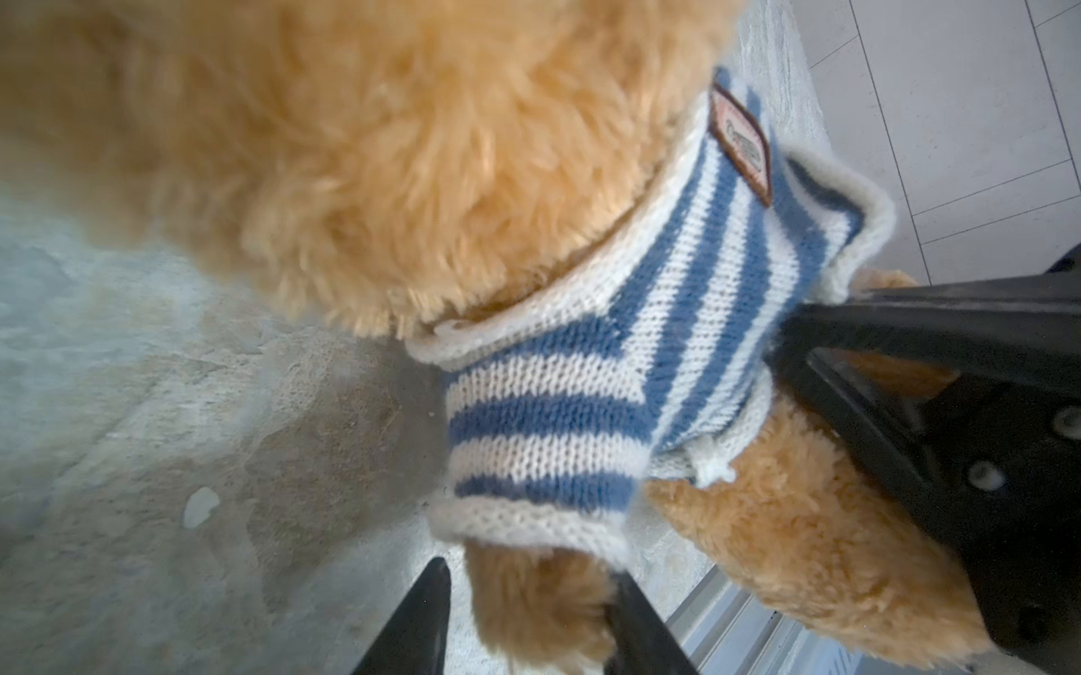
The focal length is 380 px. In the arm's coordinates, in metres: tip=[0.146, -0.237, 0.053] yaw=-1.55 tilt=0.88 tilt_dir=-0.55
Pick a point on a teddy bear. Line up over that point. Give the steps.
Teddy bear: pixel (445, 170)
Spot straight below the gripper: (443, 543)
Gap right in the image ~ -0.039 m
Gap up in the image ~ 0.067 m
Image right, in the arm's axes = (cos(yaw), sin(yaw)) = (cos(-1.55), sin(-1.55)) = (0.021, -1.000)
Image up, in the arm's axes = (-sin(yaw), cos(yaw)) = (1.000, 0.021)
Move = gap right * image right + gap up * image up = -0.039 * (0.021, -1.000) + 0.067 * (1.000, 0.021) = (0.066, 0.040) m
Target = tip + move = (0.146, -0.237) + (0.066, 0.040) = (0.212, -0.197) m
Distance to move = sqrt(0.066**2 + 0.040**2) = 0.077 m
Lined up already (within 0.02 m)? 0.077 >= 0.02, so no
